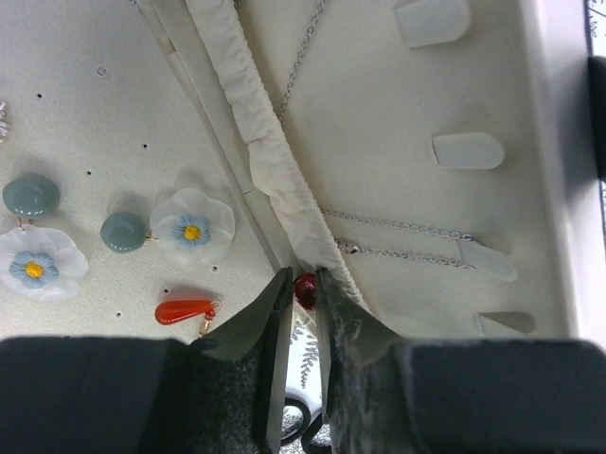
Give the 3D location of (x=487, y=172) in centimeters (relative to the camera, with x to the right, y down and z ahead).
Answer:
(3.6, -1.2, 7.4)

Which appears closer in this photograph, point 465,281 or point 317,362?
point 465,281

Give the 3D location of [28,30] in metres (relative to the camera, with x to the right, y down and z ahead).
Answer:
(-0.082, -0.059, 0.109)

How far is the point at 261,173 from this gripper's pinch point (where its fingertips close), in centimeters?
4.6

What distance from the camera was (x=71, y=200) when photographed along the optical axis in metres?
0.125

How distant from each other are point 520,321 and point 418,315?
35 mm

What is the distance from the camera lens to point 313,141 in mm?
110

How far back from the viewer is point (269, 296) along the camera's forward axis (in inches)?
4.42

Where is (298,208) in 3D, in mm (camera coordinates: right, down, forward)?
(-3, -8, 128)

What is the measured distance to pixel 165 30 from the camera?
117 mm

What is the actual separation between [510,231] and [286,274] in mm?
79

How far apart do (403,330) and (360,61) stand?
0.297 feet

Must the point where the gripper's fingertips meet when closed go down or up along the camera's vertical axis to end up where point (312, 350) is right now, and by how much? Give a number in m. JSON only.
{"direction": "down", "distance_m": 0.049}

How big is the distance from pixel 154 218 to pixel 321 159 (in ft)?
0.204

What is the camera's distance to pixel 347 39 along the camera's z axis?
0.082m

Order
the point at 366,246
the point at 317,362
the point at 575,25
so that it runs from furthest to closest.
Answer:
the point at 317,362, the point at 366,246, the point at 575,25

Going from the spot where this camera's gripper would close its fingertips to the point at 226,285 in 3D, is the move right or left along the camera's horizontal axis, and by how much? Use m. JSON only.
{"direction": "left", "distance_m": 0.031}

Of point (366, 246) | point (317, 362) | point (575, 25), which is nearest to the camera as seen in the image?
point (575, 25)

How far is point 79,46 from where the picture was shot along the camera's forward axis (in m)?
0.112

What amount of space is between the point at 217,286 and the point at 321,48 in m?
0.096

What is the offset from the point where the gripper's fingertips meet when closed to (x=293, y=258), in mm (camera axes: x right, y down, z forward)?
(-5, -7, 4)

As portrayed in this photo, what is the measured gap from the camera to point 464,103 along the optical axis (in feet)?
0.229

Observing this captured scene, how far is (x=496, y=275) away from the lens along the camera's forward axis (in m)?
0.085

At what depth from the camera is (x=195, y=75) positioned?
0.123m

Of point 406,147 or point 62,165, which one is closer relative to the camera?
point 406,147

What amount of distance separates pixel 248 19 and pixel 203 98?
0.111 ft
